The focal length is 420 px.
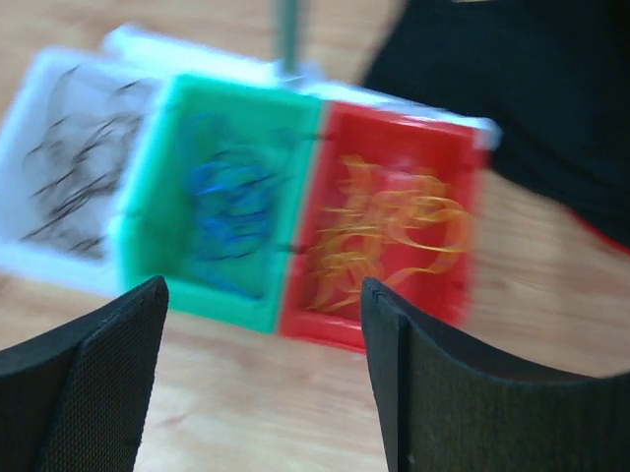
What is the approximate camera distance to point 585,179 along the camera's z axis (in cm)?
35.1

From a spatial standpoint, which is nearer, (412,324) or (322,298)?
(412,324)

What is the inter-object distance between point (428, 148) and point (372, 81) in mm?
111

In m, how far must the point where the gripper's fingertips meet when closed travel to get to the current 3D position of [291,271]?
0.156

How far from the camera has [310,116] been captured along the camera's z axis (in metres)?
0.325

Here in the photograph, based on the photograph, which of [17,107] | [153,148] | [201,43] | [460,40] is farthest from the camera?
[201,43]

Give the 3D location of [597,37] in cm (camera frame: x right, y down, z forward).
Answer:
(24.2, -17.1, 38.1)

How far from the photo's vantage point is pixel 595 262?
1.257 ft

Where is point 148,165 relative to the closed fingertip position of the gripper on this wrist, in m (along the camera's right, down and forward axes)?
(-0.104, -0.070, 0.151)

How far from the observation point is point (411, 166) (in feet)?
1.190

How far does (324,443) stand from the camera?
327mm

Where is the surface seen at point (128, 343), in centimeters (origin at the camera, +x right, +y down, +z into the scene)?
(-4.9, 2.8, 10.7)

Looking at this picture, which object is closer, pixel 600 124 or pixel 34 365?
pixel 34 365

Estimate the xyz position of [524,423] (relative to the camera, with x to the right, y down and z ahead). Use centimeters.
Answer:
(2.6, 2.3, 5.4)

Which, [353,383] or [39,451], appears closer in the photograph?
[39,451]

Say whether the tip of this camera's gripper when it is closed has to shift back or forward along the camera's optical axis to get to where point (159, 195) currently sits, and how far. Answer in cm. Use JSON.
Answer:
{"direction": "forward", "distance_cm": 16.5}

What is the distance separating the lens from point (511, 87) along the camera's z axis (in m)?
0.373

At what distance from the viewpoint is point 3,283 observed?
1.137ft

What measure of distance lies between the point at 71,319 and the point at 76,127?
18.5 cm

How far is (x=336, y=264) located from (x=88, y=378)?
27.5 cm

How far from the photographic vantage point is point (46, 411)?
0.069 m

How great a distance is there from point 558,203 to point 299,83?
0.258 m

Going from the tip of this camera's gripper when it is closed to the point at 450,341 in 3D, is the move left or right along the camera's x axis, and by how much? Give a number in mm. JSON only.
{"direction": "right", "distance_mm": 46}

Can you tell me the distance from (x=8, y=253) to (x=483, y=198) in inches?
15.92

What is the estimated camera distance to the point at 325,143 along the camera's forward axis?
1.081ft

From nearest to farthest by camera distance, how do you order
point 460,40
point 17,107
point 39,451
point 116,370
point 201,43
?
1. point 39,451
2. point 116,370
3. point 17,107
4. point 460,40
5. point 201,43
